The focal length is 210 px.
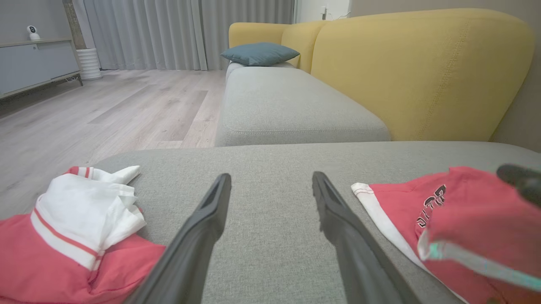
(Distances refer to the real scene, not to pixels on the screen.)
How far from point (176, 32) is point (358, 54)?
3.227 meters

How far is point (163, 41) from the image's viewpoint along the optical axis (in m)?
3.134

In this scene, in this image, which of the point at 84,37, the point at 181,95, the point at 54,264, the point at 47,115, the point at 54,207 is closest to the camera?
the point at 54,264

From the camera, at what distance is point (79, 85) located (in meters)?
2.326

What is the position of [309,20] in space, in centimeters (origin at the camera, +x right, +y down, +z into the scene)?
(47.3, -170.4, 244.5)

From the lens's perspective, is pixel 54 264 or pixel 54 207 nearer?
pixel 54 264

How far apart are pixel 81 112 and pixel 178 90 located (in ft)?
2.966

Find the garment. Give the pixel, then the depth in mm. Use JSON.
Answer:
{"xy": [465, 211], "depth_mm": 153}

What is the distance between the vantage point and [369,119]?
678 mm

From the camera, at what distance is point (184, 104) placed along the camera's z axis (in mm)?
1842

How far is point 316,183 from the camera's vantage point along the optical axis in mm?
98

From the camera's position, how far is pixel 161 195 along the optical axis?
28.9cm

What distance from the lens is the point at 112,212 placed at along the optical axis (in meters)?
0.205

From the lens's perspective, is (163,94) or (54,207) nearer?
(54,207)

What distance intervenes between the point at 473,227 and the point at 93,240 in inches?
12.42

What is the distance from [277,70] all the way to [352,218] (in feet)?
4.749

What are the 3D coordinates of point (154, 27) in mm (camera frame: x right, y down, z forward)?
(-1750, -2027, 3028)

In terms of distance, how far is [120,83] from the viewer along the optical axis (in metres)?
2.466
